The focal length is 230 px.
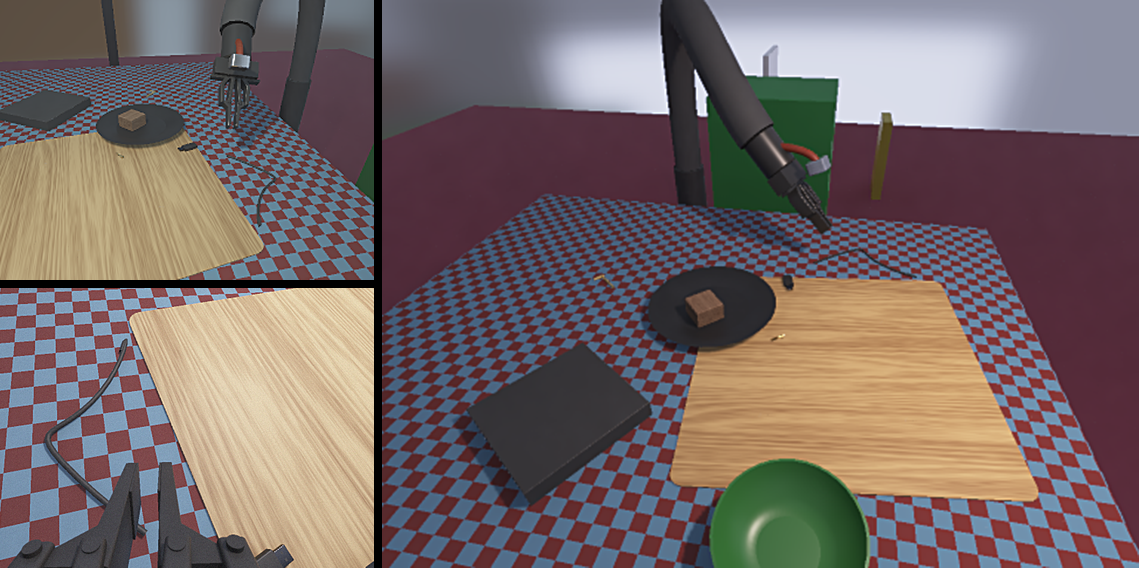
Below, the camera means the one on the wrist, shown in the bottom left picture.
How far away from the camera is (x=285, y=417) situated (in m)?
0.25

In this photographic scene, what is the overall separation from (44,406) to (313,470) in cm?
26.5

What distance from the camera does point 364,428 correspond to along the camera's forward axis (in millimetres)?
261

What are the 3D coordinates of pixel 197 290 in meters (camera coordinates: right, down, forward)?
(0.014, -0.200, 0.323)

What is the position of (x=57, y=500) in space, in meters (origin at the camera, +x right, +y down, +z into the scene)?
(-0.104, 0.059, 0.176)

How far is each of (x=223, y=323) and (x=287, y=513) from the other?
0.765ft

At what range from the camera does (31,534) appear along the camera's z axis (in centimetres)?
16.3

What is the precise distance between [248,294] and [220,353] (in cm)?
13.7

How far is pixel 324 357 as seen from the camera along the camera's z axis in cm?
30.1

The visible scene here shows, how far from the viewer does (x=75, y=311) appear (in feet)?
0.87

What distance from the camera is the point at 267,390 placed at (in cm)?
26.1

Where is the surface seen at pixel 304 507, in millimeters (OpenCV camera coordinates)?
(103, 69, 210)

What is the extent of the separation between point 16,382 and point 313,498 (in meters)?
0.30

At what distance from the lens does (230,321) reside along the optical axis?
11.89 inches

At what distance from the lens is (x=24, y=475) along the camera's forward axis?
0.18m

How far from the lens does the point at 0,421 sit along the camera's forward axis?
7.61 inches
